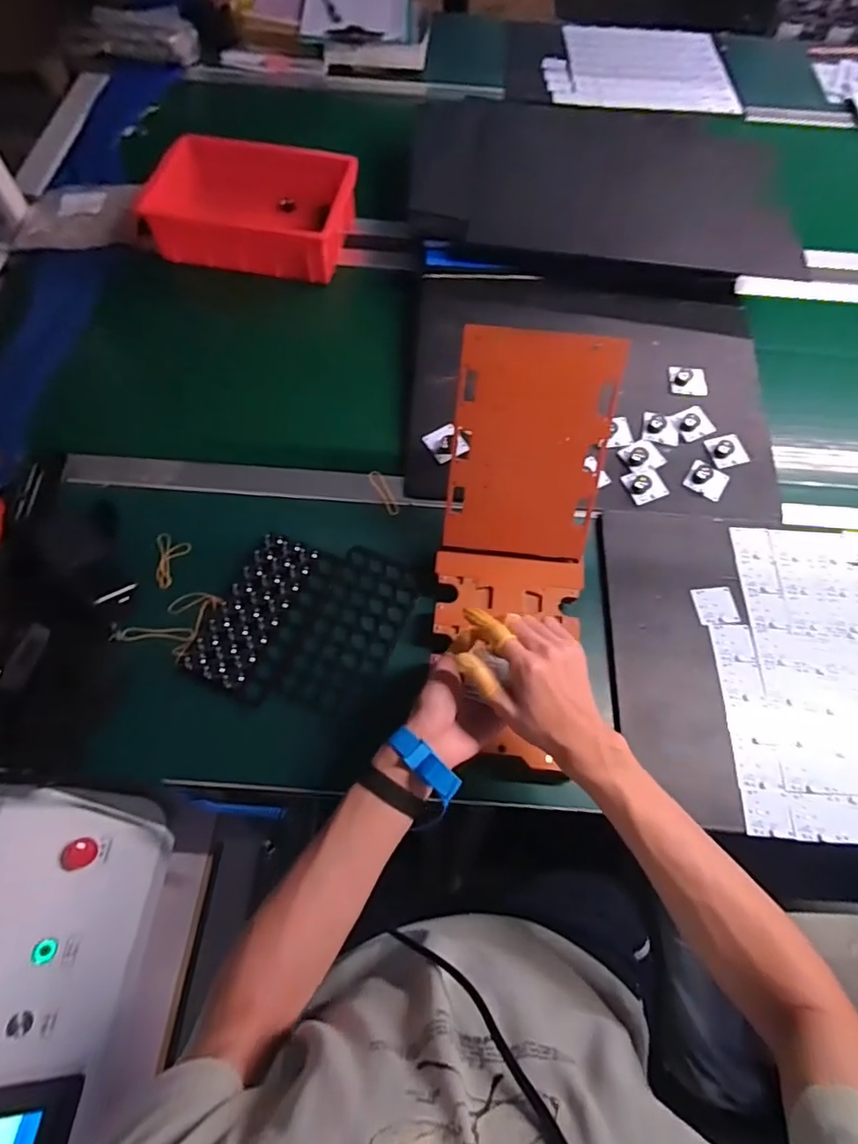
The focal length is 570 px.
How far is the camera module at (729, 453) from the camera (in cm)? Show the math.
Endpoints: (704, 441), (749, 462)
Actual size ≈ 6.8 cm
Apparent size = √((749 - 704)² + (462 - 441)²) = 50 px
Distance = focal length · actual size / apparent size = 570 · 6.8 / 50 = 77.5 cm
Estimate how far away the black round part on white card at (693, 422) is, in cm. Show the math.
Endpoints: (678, 433), (709, 418)
Actual size ≈ 4.8 cm
Apparent size = √((709 - 678)² + (433 - 418)²) = 34 px
Distance = focal length · actual size / apparent size = 570 · 4.8 / 34 = 80.5 cm
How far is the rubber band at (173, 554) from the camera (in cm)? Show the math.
Endpoints: (166, 533), (166, 590)
Actual size ≈ 7.0 cm
Apparent size = 590 - 533 = 57 px
Distance = focal length · actual size / apparent size = 570 · 7.0 / 57 = 70.0 cm
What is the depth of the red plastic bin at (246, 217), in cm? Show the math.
Endpoints: (140, 189), (354, 222)
Actual size ≈ 35.1 cm
Apparent size = √((354 - 140)² + (222 - 189)²) = 217 px
Distance = focal length · actual size / apparent size = 570 · 35.1 / 217 = 92.2 cm
